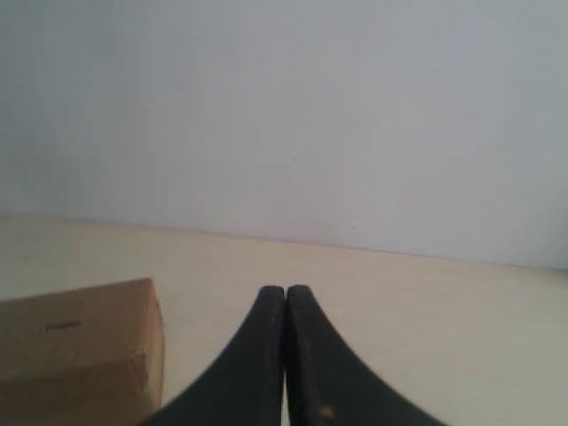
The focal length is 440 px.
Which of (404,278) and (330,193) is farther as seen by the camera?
(330,193)

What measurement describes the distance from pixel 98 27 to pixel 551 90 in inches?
25.81

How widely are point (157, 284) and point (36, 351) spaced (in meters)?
0.265

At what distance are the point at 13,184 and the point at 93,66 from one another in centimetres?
34.3

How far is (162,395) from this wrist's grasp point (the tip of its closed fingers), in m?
0.434

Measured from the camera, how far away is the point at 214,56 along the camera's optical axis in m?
0.661

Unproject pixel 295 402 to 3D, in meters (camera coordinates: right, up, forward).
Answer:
(0.003, -0.041, 0.087)

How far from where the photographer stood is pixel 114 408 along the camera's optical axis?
43.0cm

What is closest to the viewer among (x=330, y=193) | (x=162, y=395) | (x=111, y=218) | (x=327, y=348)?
(x=327, y=348)

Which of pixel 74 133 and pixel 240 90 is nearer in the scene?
pixel 240 90

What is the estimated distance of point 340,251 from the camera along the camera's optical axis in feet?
2.413

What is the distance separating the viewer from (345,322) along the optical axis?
0.580 meters

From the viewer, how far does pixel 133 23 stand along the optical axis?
0.669m

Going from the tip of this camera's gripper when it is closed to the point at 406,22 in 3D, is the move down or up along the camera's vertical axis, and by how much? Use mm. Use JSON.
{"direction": "up", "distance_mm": 260}

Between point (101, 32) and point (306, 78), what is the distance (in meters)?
0.331

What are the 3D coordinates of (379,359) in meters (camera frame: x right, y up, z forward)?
(0.114, -0.194, 0.520)

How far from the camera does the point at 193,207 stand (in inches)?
31.48

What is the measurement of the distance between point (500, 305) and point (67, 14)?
0.769 m

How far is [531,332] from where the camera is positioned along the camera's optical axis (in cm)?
54.9

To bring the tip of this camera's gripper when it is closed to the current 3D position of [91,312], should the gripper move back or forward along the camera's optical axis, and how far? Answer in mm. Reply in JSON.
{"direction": "forward", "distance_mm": 335}

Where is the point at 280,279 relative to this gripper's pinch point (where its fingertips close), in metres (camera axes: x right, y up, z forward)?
(-0.004, -0.095, 0.553)

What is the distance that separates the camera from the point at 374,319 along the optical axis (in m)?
0.581

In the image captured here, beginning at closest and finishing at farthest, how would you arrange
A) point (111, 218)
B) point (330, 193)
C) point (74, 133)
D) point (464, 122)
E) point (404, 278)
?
point (464, 122), point (404, 278), point (330, 193), point (74, 133), point (111, 218)

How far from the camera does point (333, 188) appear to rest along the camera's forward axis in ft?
2.327

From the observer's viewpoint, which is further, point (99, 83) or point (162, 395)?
point (99, 83)

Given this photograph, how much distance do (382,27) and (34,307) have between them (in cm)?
53.6

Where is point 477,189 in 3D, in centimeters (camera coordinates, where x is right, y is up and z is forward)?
(28.6, 0.9, 64.7)
